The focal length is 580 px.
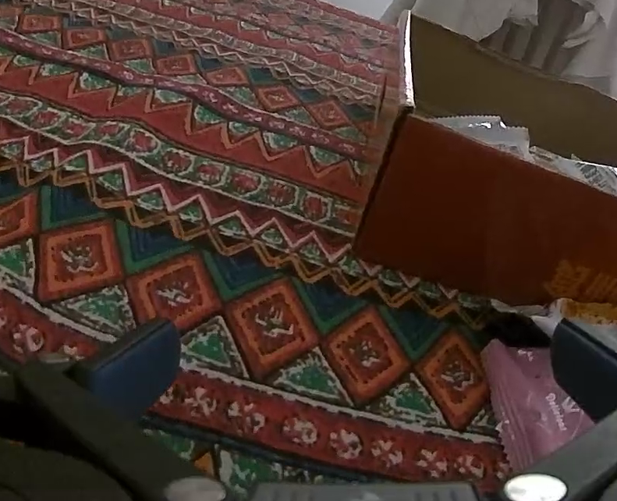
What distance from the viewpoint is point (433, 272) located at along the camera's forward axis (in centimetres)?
25.2

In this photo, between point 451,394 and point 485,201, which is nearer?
point 451,394

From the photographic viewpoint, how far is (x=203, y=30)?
0.442 m

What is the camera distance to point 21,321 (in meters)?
0.170

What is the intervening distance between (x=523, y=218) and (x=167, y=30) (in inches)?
12.49

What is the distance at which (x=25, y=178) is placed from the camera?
225mm

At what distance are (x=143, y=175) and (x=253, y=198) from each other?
0.052 m

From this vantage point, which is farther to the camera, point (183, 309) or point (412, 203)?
point (412, 203)

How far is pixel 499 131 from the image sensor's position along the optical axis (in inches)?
11.25

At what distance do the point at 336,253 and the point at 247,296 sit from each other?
0.183 ft

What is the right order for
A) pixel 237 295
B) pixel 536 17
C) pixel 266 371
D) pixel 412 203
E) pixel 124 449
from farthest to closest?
pixel 536 17
pixel 412 203
pixel 237 295
pixel 266 371
pixel 124 449

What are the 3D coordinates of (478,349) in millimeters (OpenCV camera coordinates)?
(68, 41, 227)

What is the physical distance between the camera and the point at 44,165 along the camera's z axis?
23.7 centimetres

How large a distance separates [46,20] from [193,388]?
1.046 feet

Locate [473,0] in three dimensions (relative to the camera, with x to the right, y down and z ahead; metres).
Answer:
(0.344, -0.526, 1.119)

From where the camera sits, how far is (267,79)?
0.391 metres

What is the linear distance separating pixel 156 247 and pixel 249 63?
22.4cm

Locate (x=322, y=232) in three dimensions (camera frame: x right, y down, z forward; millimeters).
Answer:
(6, -8, 264)

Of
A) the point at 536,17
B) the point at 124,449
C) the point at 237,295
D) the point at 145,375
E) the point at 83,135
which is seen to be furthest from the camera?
the point at 536,17

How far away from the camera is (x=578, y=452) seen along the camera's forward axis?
0.068 m

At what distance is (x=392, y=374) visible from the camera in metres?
0.204

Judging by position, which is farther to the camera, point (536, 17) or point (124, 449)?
point (536, 17)

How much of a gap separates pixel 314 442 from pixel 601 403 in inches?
3.51
